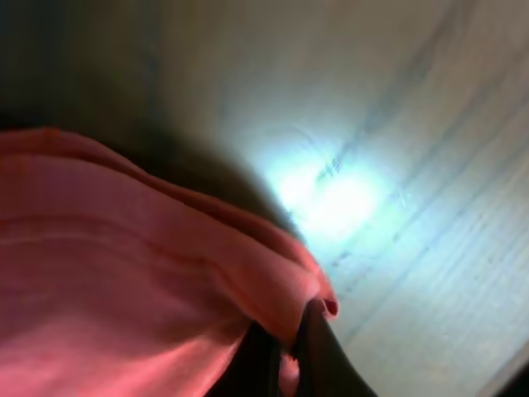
**What would it take, sideways and vertically, for the arm to point at the red fabric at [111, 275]? (in centimetres) Round it. Answer in JSON. Use signs: + is right and up.**
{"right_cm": -4, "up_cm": 2}

